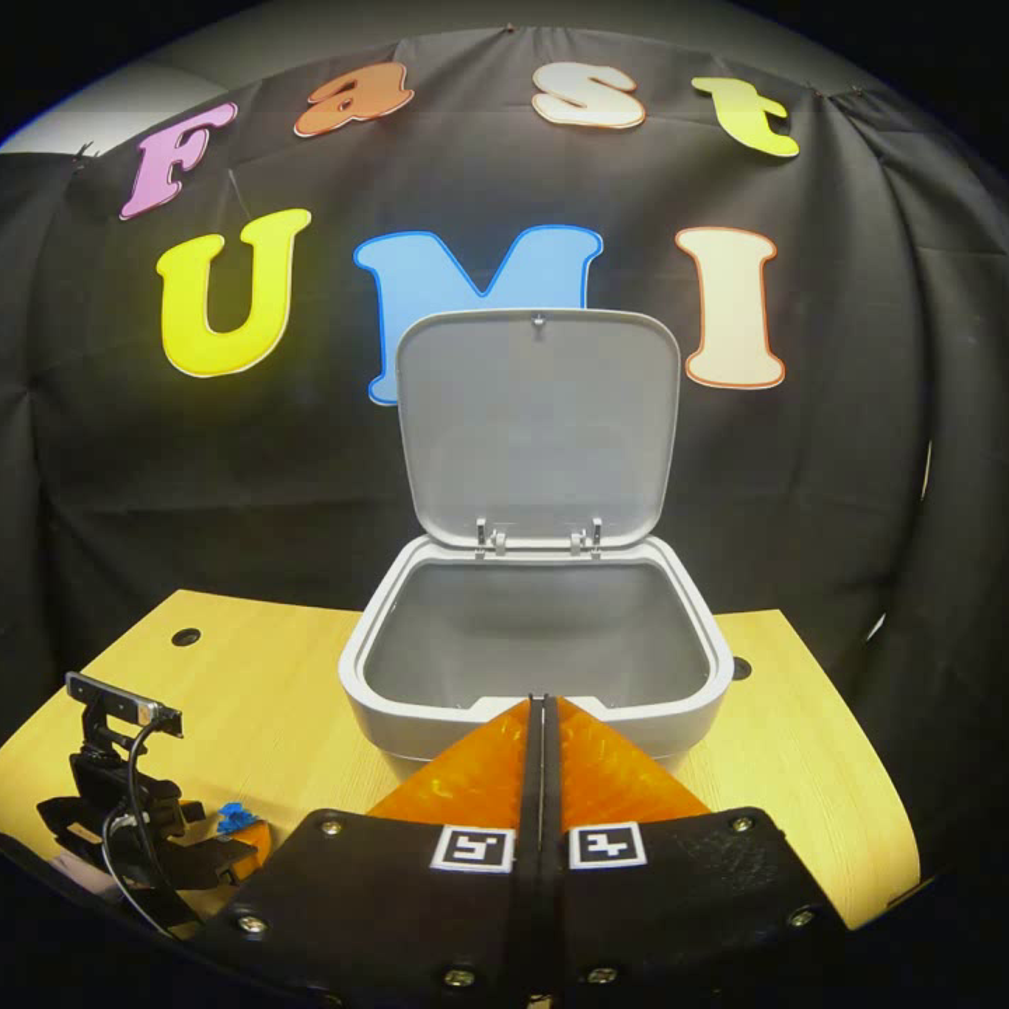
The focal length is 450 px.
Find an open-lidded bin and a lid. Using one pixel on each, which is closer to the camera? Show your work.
Open-lidded bin: pixel (537, 600), depth ≈ 35.7 cm
Lid: pixel (537, 387), depth ≈ 27.8 cm
Depths: 27.8 < 35.7
Closer: lid
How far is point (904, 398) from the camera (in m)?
0.559
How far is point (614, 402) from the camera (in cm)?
28.6
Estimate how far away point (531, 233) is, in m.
0.502
